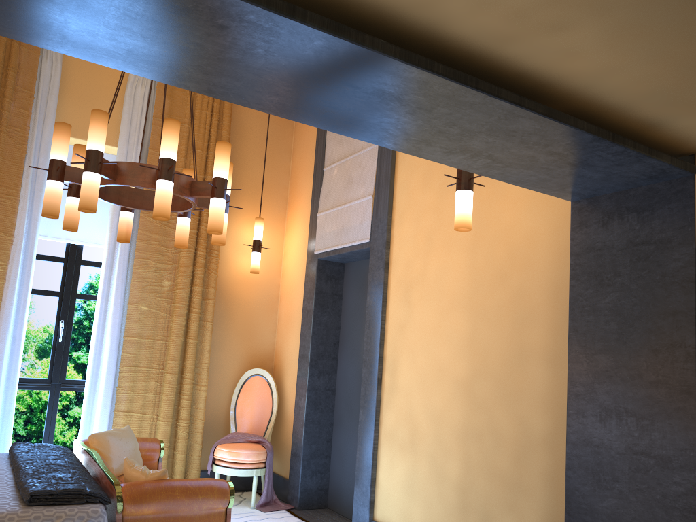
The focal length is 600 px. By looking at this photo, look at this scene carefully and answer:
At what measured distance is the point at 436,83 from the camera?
5.74ft

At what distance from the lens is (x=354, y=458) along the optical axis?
4978mm

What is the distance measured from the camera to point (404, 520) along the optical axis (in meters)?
3.93

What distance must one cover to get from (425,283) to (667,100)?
2278 mm

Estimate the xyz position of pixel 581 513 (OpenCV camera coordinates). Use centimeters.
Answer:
(100, 103, 259)

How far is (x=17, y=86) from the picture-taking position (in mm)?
4814

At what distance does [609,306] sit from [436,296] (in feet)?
4.78

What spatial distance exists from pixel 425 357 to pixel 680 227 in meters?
1.93

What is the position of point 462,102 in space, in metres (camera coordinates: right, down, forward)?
(0.35, -0.53, 1.86)

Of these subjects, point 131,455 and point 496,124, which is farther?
point 131,455

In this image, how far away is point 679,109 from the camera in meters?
2.01

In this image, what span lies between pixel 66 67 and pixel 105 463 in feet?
11.4

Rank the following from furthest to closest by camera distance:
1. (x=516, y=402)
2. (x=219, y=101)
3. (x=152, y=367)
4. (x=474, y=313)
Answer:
(x=219, y=101), (x=152, y=367), (x=474, y=313), (x=516, y=402)

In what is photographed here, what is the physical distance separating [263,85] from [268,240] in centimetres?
424

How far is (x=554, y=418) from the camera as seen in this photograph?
304cm

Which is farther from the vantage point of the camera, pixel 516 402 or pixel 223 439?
pixel 223 439

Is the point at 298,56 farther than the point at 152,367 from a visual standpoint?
No

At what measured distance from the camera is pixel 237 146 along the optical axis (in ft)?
19.5

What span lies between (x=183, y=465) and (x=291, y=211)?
2593mm

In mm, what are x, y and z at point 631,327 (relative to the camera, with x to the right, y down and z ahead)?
(1176, 223, 2504)

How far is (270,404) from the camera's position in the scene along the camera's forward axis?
18.3 feet

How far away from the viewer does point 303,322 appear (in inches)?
214

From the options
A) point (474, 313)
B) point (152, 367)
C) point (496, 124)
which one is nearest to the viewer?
point (496, 124)
